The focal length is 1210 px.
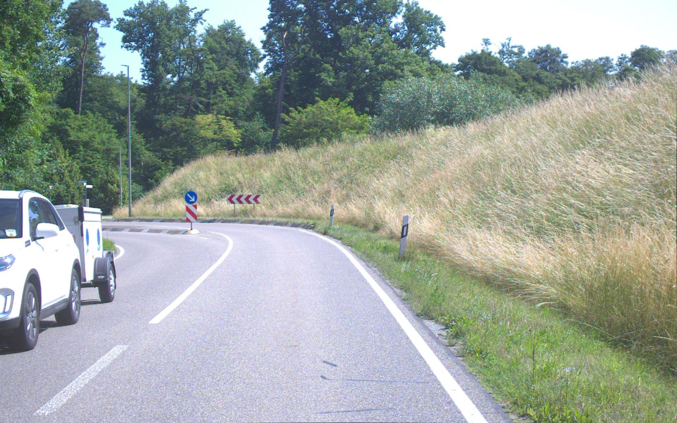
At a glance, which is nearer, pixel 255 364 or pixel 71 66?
pixel 255 364

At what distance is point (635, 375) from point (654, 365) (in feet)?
6.69

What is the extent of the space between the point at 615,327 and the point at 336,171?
54303mm

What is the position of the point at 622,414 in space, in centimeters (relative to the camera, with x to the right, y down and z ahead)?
(179, 128, 754)

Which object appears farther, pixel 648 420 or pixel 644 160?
pixel 644 160

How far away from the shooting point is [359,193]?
192 ft

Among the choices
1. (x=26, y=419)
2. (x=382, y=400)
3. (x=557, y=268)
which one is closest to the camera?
(x=26, y=419)

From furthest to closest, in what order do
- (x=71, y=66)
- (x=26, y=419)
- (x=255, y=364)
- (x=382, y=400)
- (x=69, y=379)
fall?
(x=71, y=66)
(x=255, y=364)
(x=69, y=379)
(x=382, y=400)
(x=26, y=419)

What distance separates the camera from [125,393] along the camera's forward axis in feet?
30.4

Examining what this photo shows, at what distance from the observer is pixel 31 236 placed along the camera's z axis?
12.7m

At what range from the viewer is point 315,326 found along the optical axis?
13.5m

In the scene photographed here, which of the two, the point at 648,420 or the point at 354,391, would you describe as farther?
the point at 354,391

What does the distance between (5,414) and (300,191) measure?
2320 inches

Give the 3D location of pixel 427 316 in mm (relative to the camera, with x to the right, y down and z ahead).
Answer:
(1079, 1290, 14363)

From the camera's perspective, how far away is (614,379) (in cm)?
865

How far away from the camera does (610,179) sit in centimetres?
2080

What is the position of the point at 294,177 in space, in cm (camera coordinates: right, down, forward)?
(-252, -180, 7252)

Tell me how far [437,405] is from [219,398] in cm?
160

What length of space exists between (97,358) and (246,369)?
5.42 feet

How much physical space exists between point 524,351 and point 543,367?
0.95 m

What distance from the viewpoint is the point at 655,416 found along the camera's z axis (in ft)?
24.4

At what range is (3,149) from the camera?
34.8 meters

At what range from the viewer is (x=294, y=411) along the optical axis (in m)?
8.37
